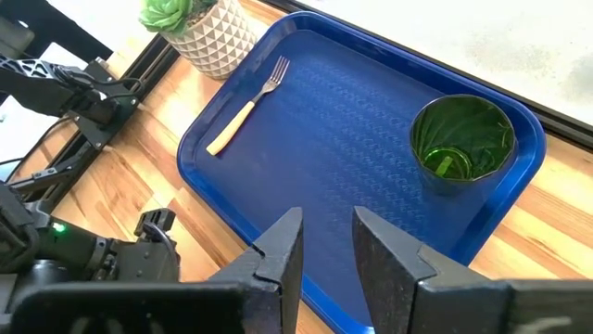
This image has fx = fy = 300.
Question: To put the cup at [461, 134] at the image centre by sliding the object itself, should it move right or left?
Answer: left

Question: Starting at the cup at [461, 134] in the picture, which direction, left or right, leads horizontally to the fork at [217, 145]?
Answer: left

